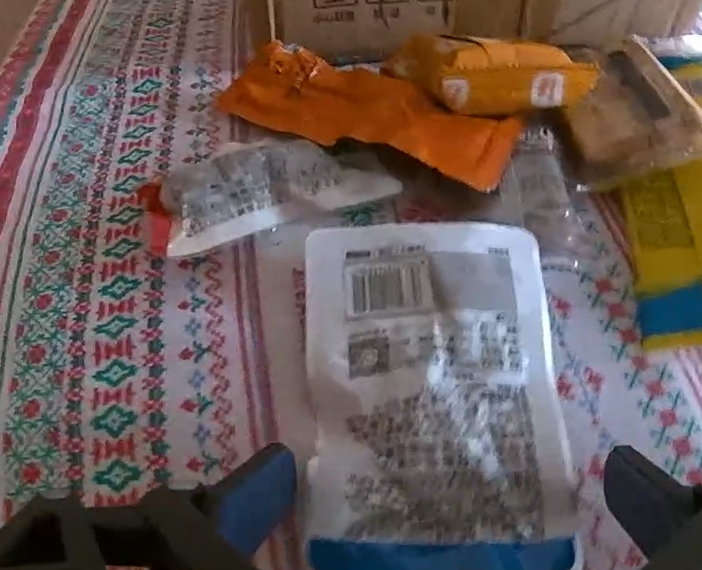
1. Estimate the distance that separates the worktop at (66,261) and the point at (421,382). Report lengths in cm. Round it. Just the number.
14
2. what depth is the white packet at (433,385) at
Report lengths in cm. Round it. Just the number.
17
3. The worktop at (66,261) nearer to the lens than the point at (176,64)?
yes
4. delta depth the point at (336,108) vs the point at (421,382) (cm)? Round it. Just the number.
6
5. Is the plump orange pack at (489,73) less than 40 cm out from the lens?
yes
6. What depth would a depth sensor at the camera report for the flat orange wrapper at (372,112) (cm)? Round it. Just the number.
22
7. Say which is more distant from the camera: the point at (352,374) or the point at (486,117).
point at (486,117)
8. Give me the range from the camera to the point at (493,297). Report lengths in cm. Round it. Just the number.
18
